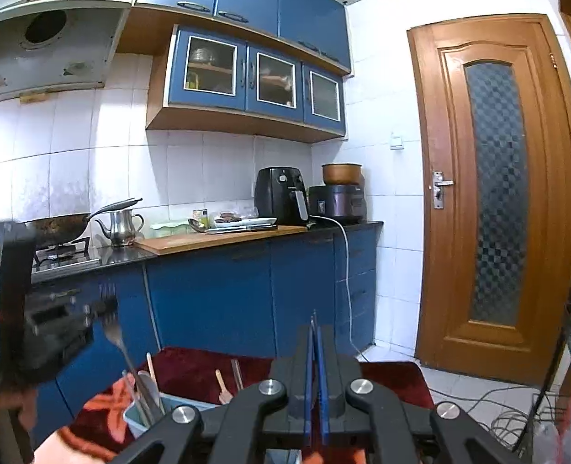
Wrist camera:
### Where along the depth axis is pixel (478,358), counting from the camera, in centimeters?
105.7 cm

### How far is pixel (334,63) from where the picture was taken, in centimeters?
142.3 cm

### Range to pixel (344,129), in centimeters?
162.9 cm

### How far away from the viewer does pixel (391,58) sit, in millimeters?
1337 mm

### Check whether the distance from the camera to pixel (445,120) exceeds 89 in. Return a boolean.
false

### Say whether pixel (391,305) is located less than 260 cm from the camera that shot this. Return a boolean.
true

